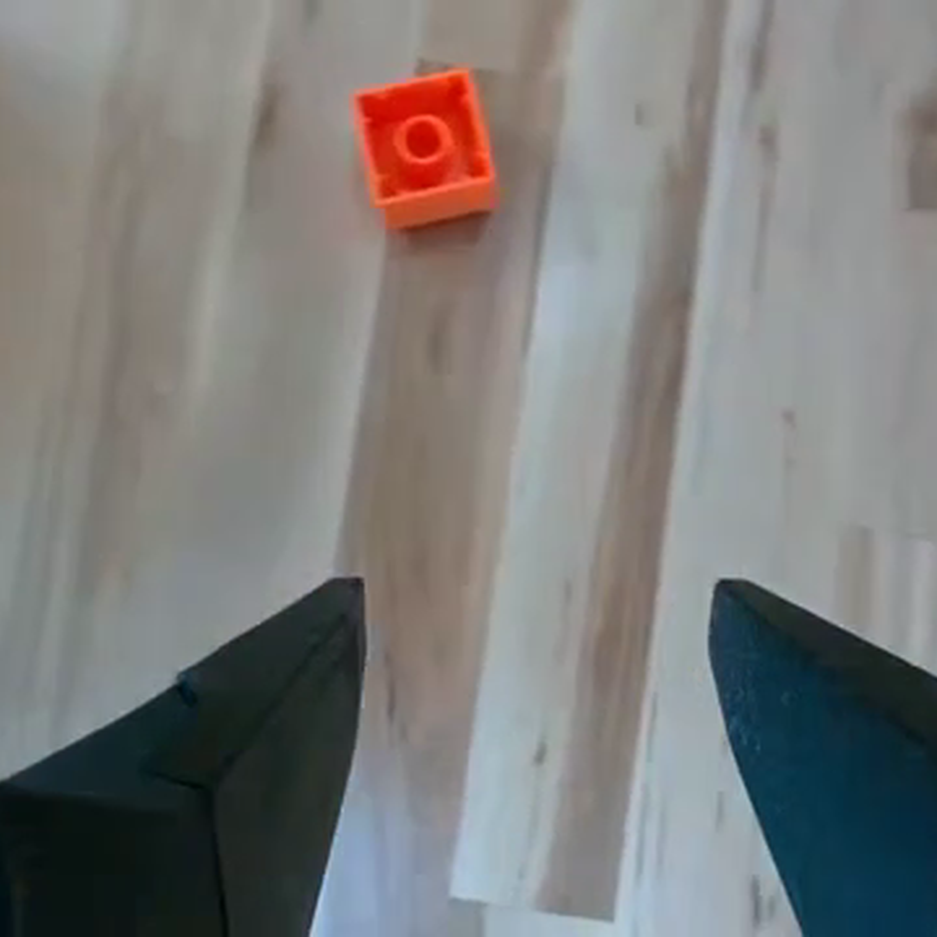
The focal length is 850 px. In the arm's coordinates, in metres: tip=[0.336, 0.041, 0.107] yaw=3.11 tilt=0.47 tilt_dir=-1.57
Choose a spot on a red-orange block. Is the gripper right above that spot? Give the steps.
Red-orange block: pixel (425, 141)
Where the gripper would land: (523, 602)
Gap right in the picture ~ -0.025 m
Gap up in the picture ~ 0.123 m
Picture right, in the arm's axes = (cos(yaw), sin(yaw)) = (cos(3.11), sin(3.11)) = (-1.000, 0.032)
Picture up, in the arm's axes = (-sin(yaw), cos(yaw)) = (-0.032, -1.000)
Move = gap right * picture right + gap up * picture up = -0.025 * (-1.000, 0.032) + 0.123 * (-0.032, -1.000) = (0.021, -0.124) m
Goal = tip + move = (0.336, 0.041) + (0.021, -0.124) = (0.357, -0.083) m
Length of the move = sqrt(0.021**2 + (-0.124)**2) = 0.126 m
Lined up (within 0.02 m)? 0.126 >= 0.02, so no
